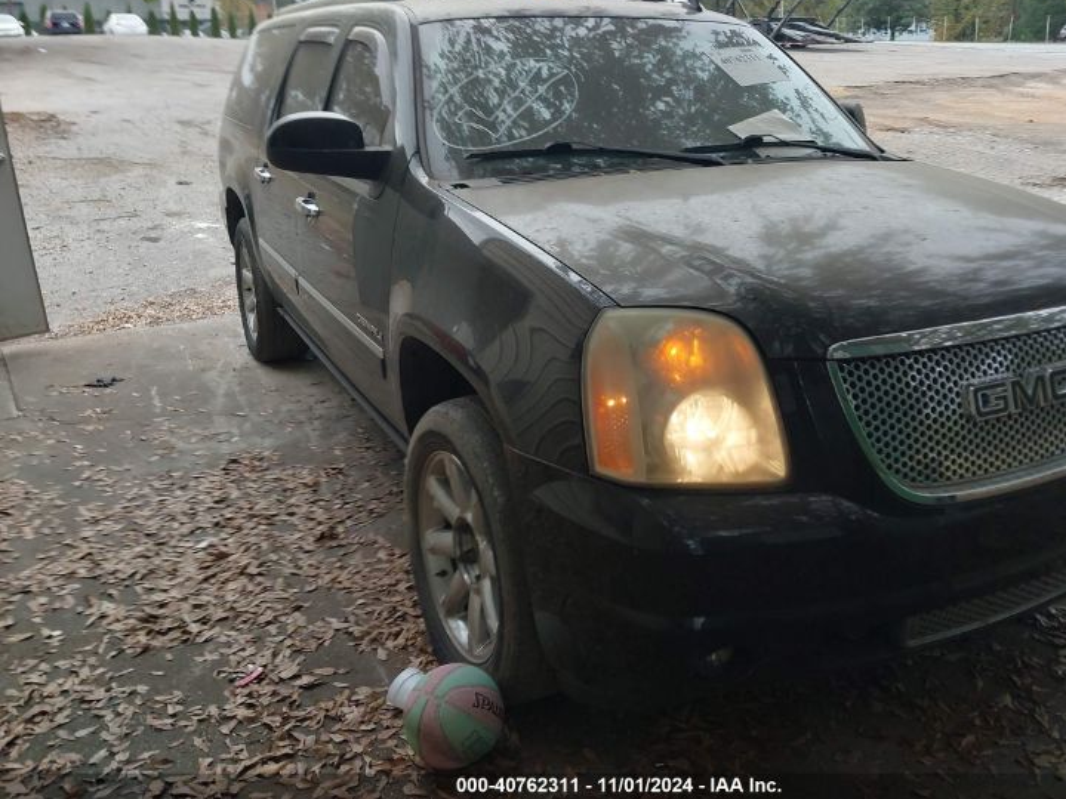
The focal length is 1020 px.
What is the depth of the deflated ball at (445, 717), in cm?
240.8
